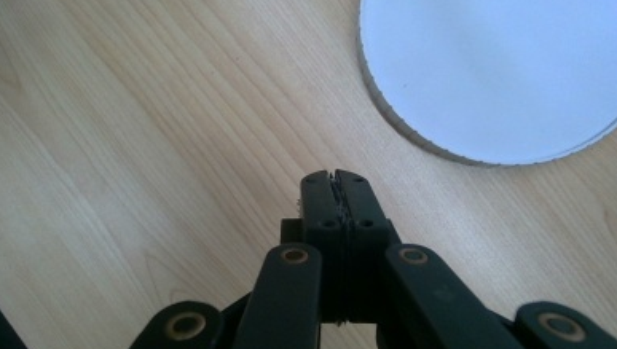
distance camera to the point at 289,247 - 76 mm.
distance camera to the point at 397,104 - 200 mm.
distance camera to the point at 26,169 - 225 mm.
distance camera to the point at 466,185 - 209 mm.
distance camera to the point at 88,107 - 224 mm.
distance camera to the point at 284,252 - 74 mm.
